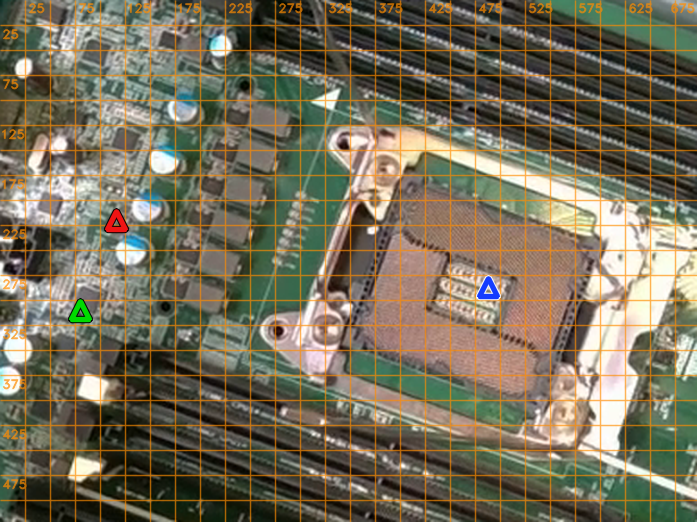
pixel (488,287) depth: 203 millimeters.
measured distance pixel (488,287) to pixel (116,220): 107 millimeters.
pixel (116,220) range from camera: 199 millimeters.
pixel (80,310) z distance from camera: 197 millimeters.
